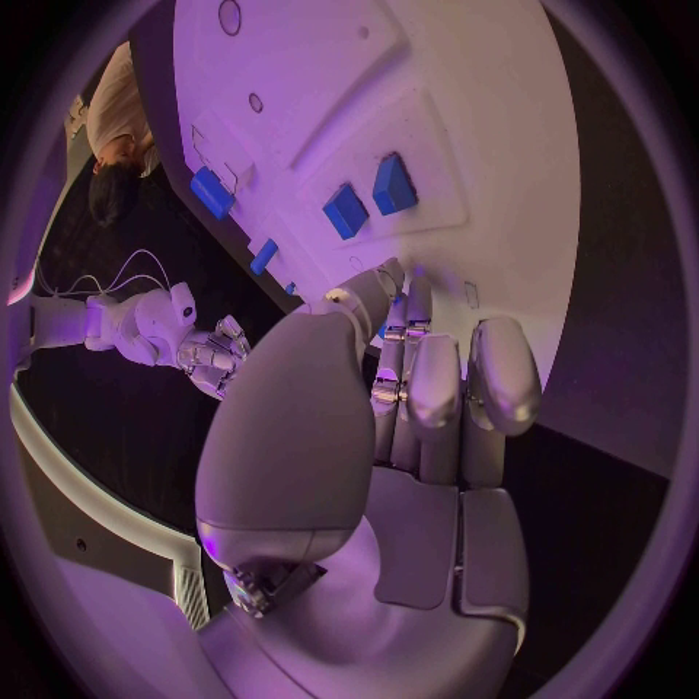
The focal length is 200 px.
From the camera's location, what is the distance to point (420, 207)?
87 mm

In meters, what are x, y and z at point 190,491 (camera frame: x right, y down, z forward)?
(-1.106, 0.776, 0.939)

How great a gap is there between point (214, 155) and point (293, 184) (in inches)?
3.70

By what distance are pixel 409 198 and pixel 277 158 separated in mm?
101

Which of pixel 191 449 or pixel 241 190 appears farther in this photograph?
pixel 191 449

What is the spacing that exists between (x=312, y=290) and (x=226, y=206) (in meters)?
0.152

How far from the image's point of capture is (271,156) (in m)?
0.123

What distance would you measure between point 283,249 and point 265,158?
0.320ft

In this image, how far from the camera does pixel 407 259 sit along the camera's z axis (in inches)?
5.13

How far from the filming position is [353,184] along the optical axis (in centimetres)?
9.9

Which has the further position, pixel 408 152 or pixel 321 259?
pixel 321 259

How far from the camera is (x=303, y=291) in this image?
0.952ft

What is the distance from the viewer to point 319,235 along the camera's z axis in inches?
6.66

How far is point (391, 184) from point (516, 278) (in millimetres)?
78

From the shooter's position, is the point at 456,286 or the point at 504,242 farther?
the point at 456,286

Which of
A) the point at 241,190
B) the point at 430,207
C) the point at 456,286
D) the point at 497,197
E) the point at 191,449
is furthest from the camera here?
the point at 191,449

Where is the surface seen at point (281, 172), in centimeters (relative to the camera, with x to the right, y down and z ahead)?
(-5.8, -11.7, 13.3)

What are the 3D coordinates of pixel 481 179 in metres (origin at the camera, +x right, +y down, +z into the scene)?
(0.055, -0.058, 0.062)

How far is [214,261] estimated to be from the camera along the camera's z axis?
667mm

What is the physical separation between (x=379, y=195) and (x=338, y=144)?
47mm

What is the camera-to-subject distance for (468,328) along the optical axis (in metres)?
0.139

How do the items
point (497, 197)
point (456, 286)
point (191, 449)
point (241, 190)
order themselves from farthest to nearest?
point (191, 449) > point (241, 190) > point (456, 286) > point (497, 197)

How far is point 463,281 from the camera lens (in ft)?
0.365
